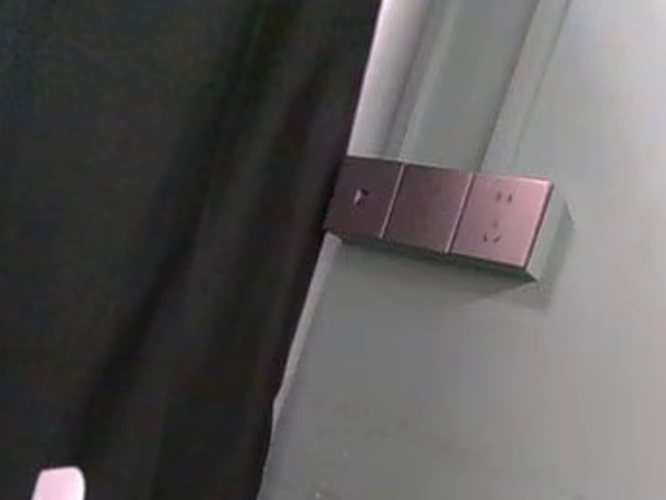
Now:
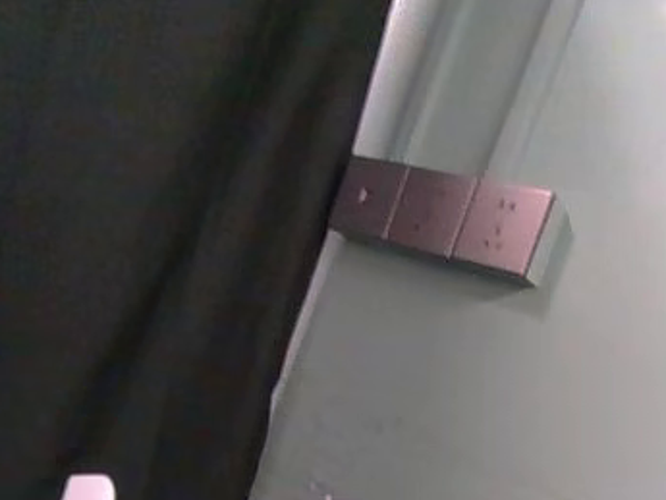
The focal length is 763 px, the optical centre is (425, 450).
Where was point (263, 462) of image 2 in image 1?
[267, 471]
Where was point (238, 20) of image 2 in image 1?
[226, 23]
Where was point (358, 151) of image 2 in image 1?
[352, 151]
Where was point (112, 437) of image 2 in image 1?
[114, 447]
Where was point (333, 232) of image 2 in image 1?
[329, 235]
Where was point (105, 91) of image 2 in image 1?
[93, 99]
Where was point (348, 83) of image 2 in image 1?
[340, 84]
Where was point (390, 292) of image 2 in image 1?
[390, 293]
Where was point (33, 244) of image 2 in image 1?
[26, 255]
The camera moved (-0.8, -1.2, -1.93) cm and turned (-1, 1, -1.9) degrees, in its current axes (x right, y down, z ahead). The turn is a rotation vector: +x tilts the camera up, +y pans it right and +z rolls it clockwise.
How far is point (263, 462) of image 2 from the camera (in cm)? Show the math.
In image 1: (267, 471)
Lens distortion: small
Corrected for the turn = (267, 471) rotated by (1, -1, 1.9) degrees = (253, 452)
Shift in x = 253 - 263 = -10 px
Pixels from centre = 253 - 425 = -172 px
Depth = (focal length × move right - pixels from centre × move ahead) / shift = (763 × (-0.8) - (-172) × (-1.93)) / (-10) = (-610.4 - 331.96) / (-10) = -942.36 / (-10) = 94.2 cm
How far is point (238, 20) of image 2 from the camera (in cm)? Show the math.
In image 1: (226, 23)
Lens distortion: small
Corrected for the turn = (226, 23) rotated by (1, -1, 1.9) degrees = (224, -3)
Shift in y = -3 - 20 = -23 px
Pixels from centre = -3 - 450 = -453 px
Depth = (focal length × move down - pixels from centre × move ahead) / shift = (763 × (-1.2) - (-453) × (-1.93)) / (-23) = (-915.6 - 874.29) / (-23) = -1789.89 / (-23) = 77.8 cm
